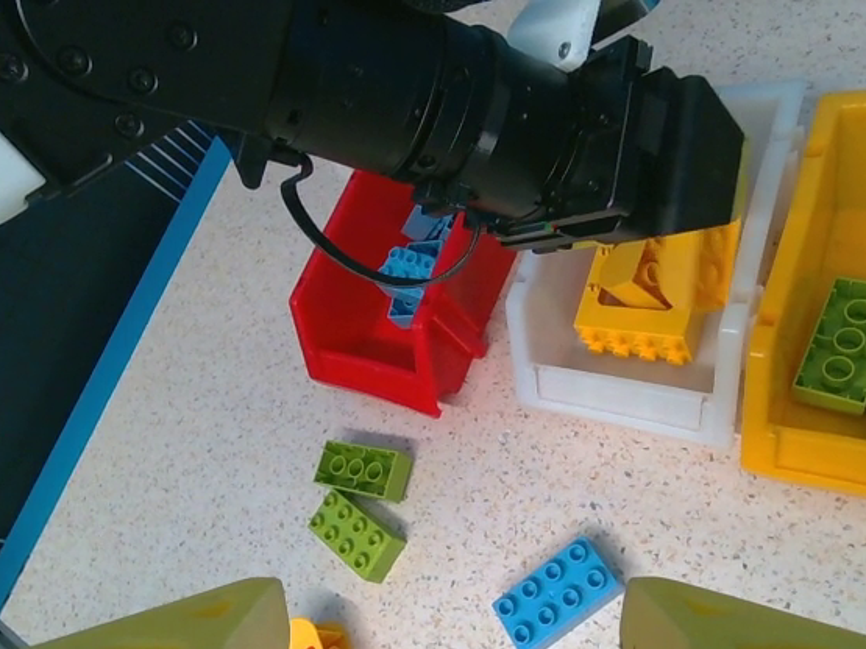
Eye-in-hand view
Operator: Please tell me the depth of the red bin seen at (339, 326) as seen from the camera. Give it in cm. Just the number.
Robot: 45.5
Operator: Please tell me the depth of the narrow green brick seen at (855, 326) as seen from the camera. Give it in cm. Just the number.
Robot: 29.4
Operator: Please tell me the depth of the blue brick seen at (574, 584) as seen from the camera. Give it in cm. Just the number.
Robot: 31.7
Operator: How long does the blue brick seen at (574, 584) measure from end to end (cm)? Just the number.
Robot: 6.2
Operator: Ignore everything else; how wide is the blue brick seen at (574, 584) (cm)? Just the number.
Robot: 3.4
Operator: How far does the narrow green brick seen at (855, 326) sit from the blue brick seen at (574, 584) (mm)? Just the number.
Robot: 188
